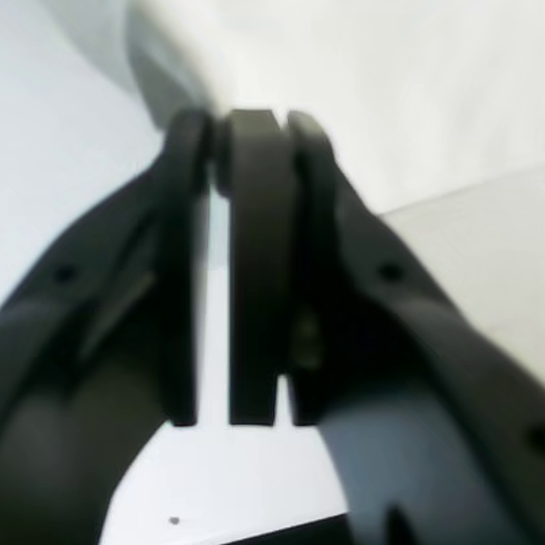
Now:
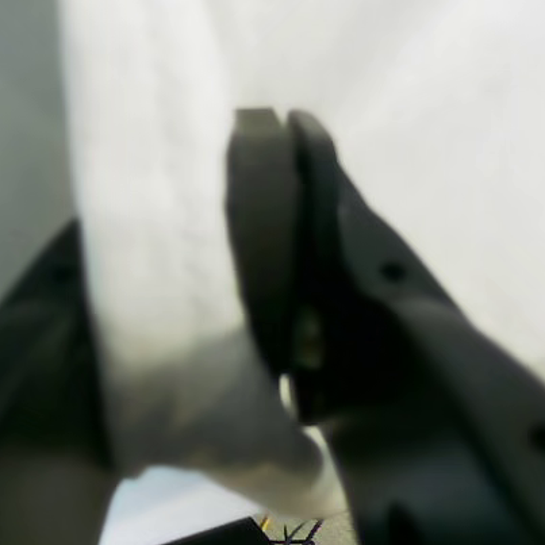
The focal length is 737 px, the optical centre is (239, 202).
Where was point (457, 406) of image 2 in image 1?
on the gripper
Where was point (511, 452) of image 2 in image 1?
on the gripper
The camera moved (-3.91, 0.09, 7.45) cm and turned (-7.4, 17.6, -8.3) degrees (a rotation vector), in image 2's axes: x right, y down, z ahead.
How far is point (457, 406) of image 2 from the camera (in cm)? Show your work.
In image 1: it moves with the camera, so can't triangulate
Depth by eye ~ 6.8 cm
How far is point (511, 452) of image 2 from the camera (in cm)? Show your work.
In image 1: it moves with the camera, so can't triangulate
Depth by eye ~ 6.2 cm
